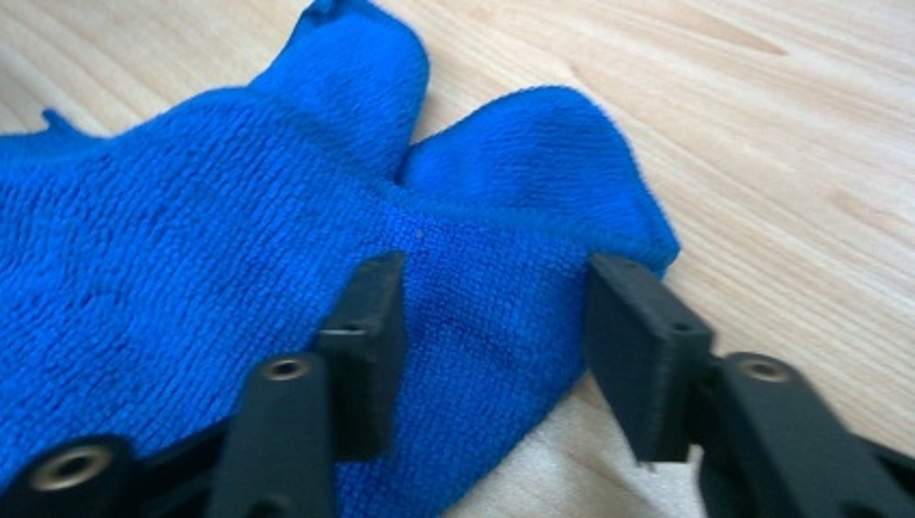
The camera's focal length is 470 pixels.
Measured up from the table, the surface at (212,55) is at 0 cm.
